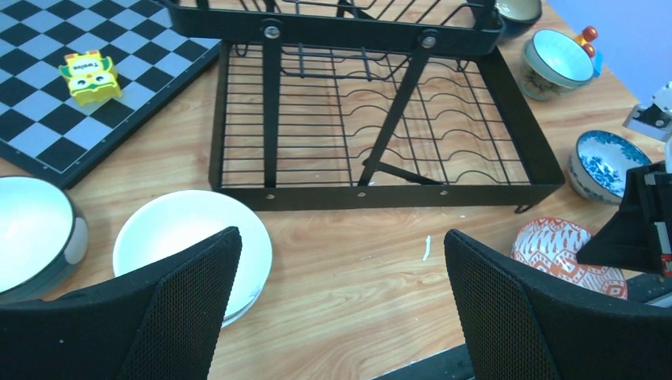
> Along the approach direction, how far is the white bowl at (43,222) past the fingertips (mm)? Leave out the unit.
102
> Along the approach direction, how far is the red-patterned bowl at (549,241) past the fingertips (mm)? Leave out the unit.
127
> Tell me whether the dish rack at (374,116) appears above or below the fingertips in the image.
above
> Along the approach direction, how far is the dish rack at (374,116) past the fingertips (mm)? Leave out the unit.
328
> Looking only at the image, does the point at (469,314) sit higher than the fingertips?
no
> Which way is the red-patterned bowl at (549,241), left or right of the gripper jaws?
right
